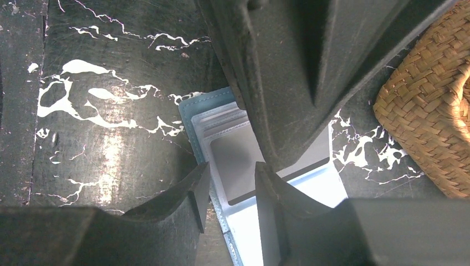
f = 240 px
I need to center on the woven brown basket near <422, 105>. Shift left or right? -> Going by the photo, right.
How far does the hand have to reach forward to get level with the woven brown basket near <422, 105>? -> That'd be 1.5 inches.
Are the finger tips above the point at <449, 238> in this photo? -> Yes.
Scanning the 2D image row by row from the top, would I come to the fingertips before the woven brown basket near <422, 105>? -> No.
